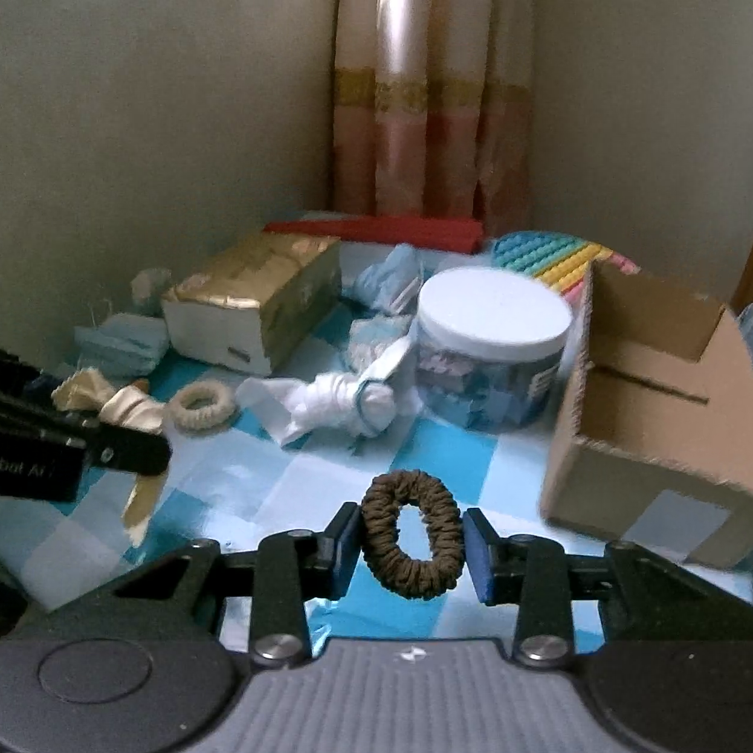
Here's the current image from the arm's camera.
* **the white-lidded jar width across:** 89 mm
* **camera range to the cardboard box at [242, 315]:** 278 mm
* **measured depth of the white-lidded jar:** 248 mm
* **viewer distance to the brown hair scrunchie:** 135 mm
